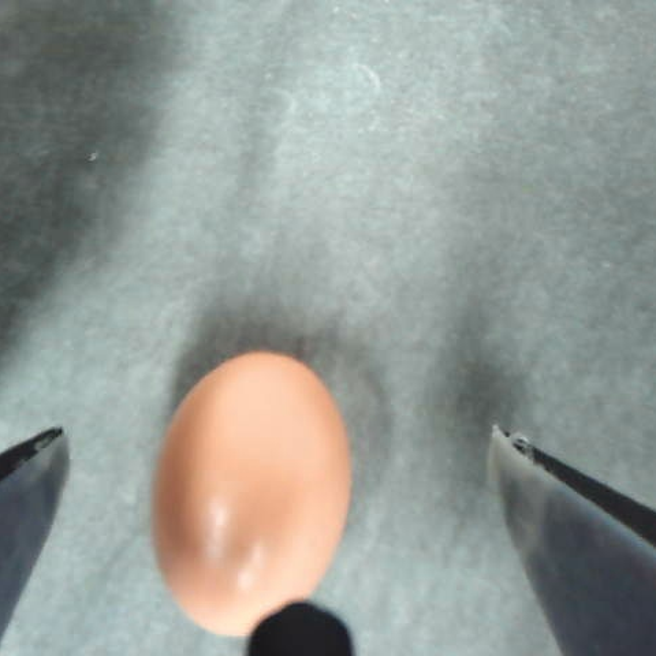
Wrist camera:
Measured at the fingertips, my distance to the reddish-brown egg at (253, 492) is 1.5 centimetres.
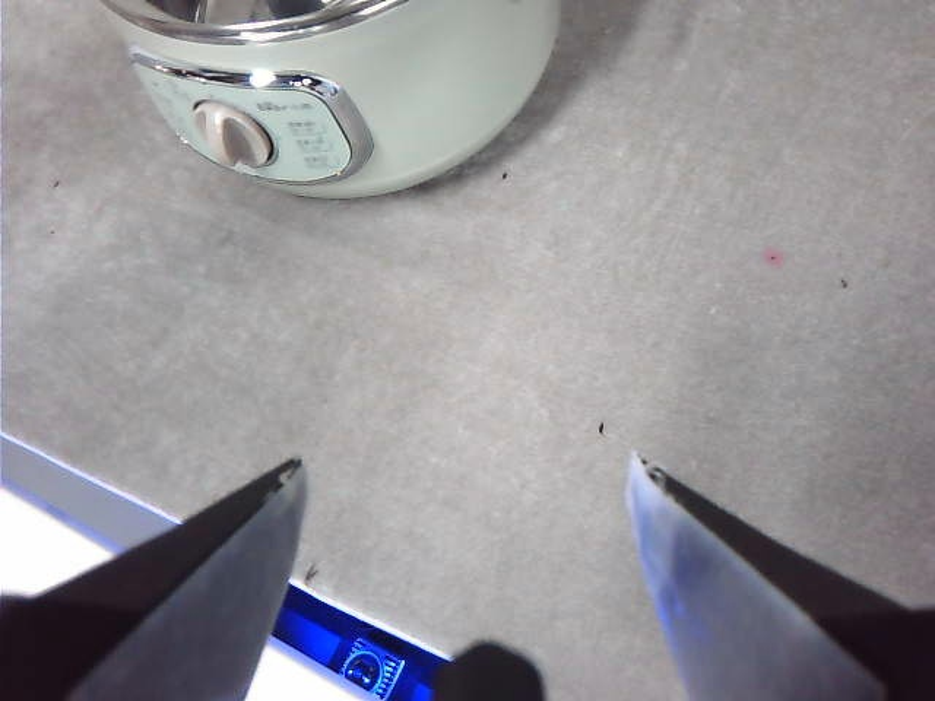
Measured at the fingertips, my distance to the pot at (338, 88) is 23.2 centimetres.
